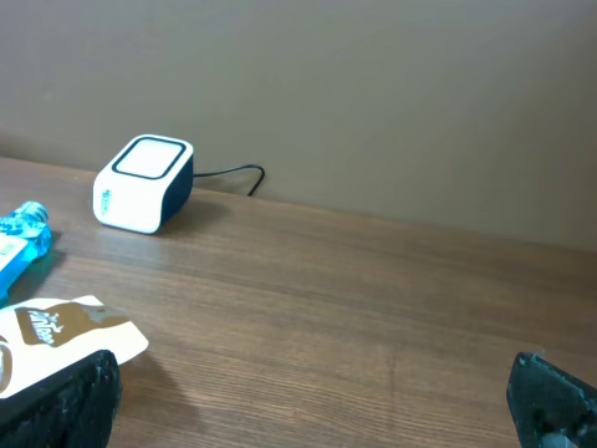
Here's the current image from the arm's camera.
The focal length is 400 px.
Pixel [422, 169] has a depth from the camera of 59 cm.
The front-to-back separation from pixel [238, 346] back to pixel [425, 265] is 16 cm.
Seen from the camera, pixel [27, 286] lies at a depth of 39 cm.
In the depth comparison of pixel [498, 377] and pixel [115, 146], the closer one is pixel [498, 377].
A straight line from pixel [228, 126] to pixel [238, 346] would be 36 cm long.
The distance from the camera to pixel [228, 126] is 60 cm.
